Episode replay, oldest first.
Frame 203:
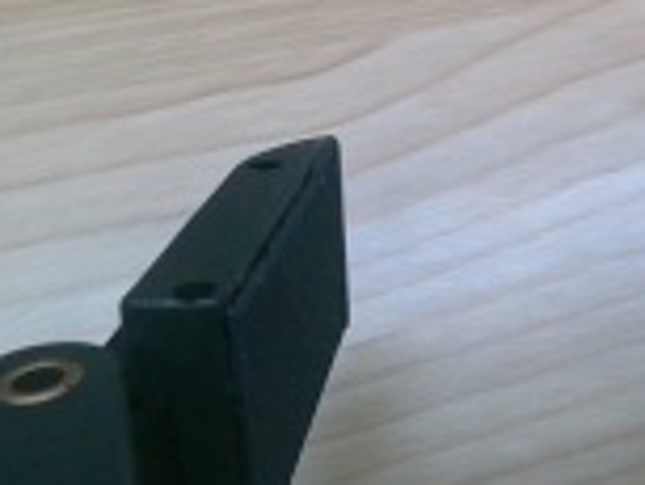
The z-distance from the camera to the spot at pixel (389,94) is 143 mm.
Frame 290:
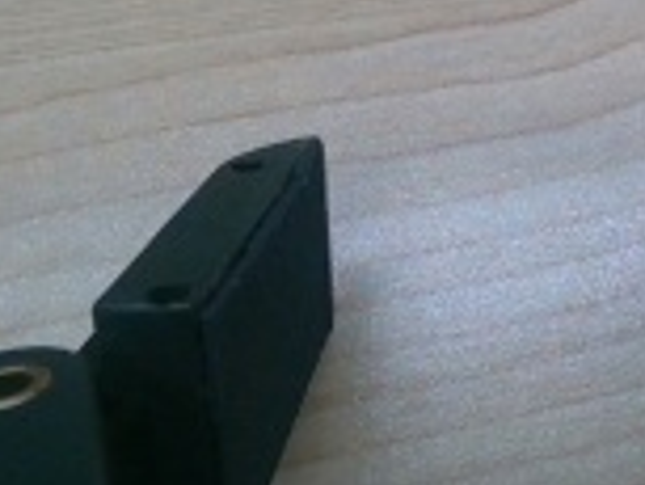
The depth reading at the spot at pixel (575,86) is 123 mm.
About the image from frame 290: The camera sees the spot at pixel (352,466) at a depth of 109 mm.
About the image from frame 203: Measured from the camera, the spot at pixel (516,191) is 134 mm away.
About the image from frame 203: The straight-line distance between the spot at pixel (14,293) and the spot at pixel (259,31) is 53 mm.
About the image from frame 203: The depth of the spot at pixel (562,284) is 127 mm.
